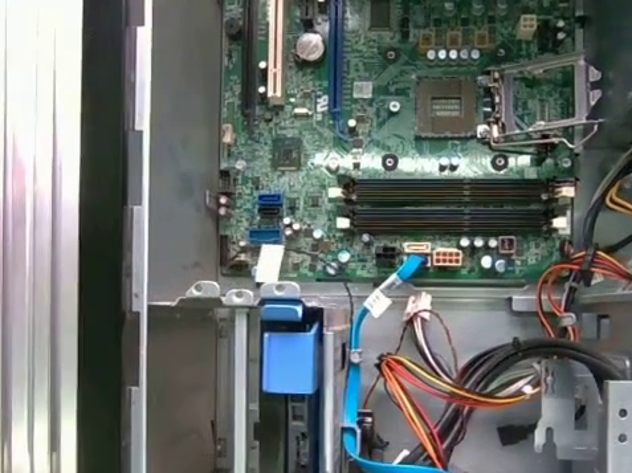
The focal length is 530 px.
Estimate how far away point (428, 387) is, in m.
0.30
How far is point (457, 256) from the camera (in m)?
0.36
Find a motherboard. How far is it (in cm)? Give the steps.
Location: (403, 118)
Opposite edges: (221, 134), (573, 134)
Size in pixels = 573 − 221 = 352 px
Actual size ≈ 24.3 cm
Depth = focal length × actual size / size in pixels = 530 × 24.3 / 352 = 36.6 cm
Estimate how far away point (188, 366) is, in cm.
33.5
